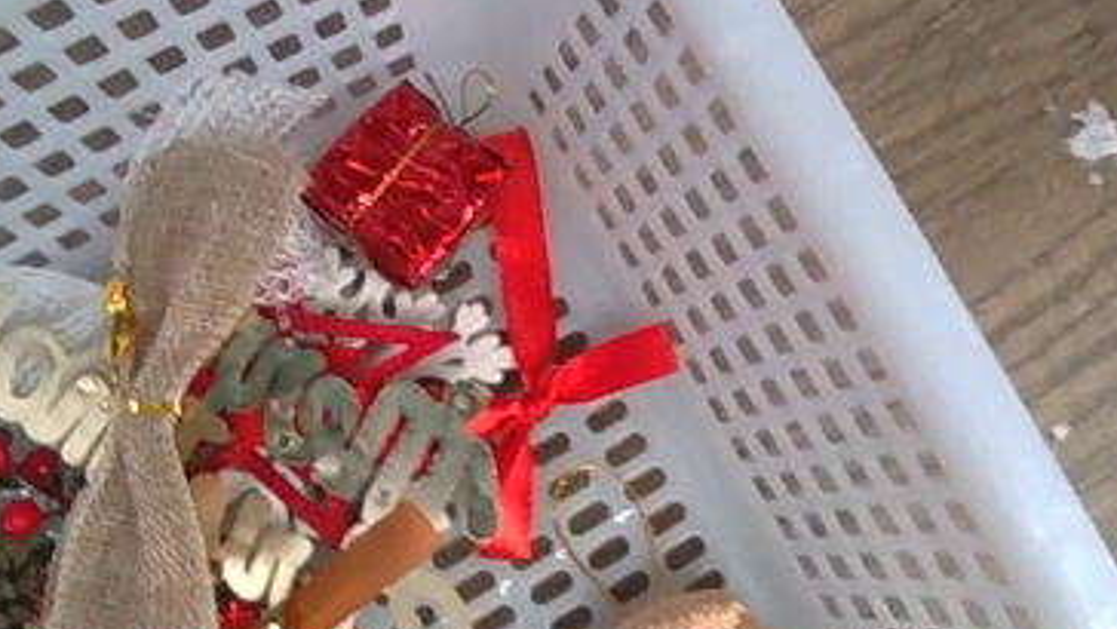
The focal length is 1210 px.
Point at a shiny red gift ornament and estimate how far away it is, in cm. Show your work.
Pixel: (403, 182)
Opposite edges: (354, 243), (459, 126)
Apparent size = sqrt((459 - 354)^2 + (243 - 126)^2) = 157 px
Actual size ≈ 3.3 cm
Distance = focal length * actual size / apparent size = 1210 * 3.3 / 157 = 25.4 cm
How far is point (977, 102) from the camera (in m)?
0.317
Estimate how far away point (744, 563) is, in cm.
29.2
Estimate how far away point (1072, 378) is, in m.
0.313
